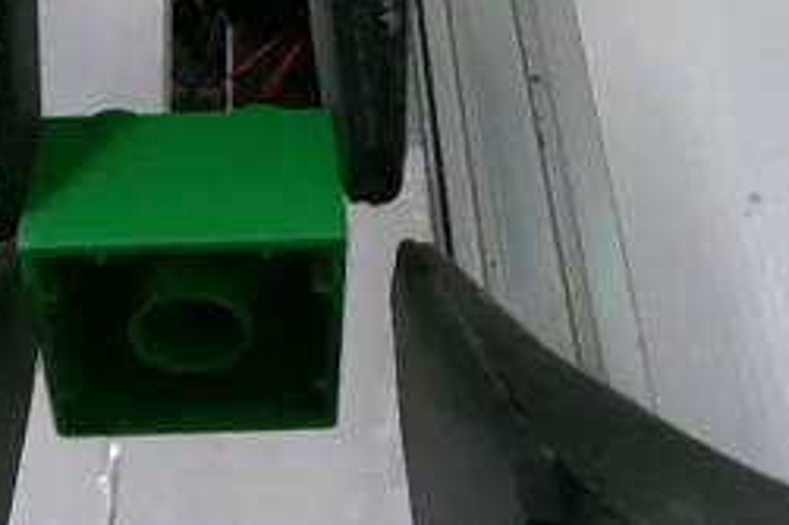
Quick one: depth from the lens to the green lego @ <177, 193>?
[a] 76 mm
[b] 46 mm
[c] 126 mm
c
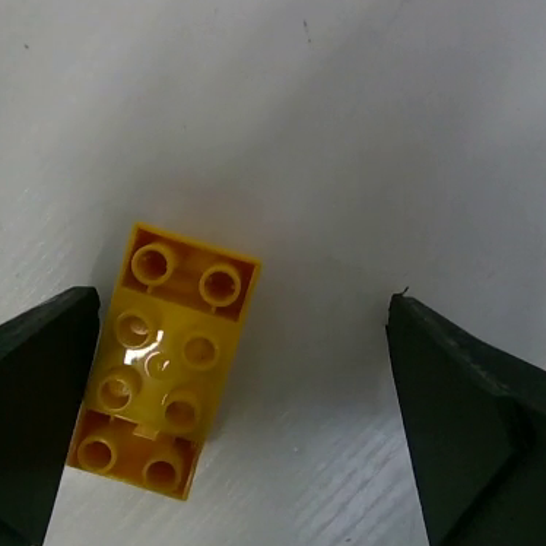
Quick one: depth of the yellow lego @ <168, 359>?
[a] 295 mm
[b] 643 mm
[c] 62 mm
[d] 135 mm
d
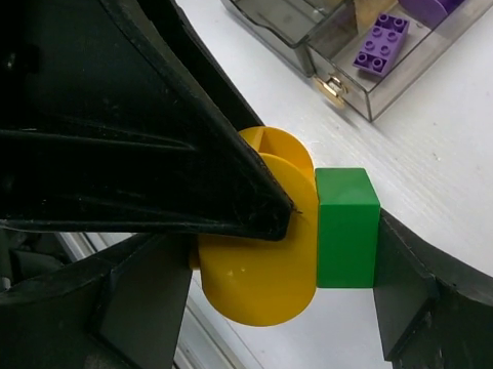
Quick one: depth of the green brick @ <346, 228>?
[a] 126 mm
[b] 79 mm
a
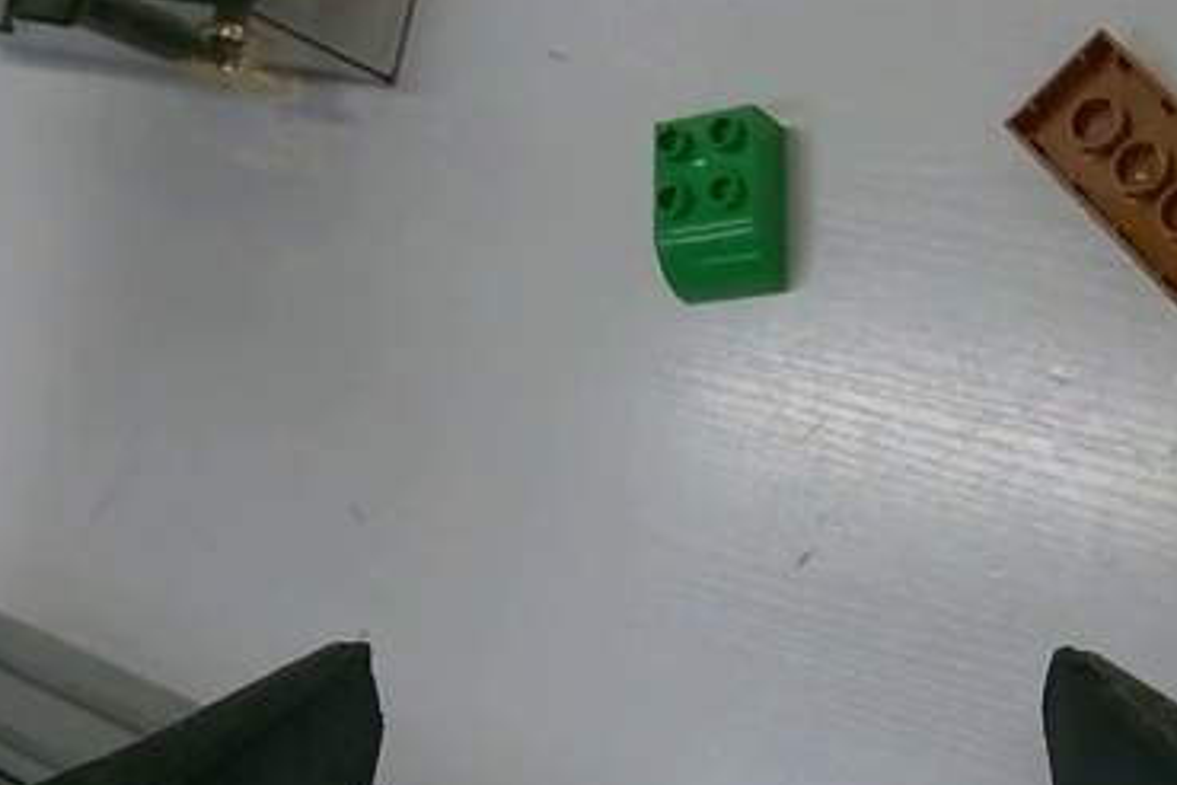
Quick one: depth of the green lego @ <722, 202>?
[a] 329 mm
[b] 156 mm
a
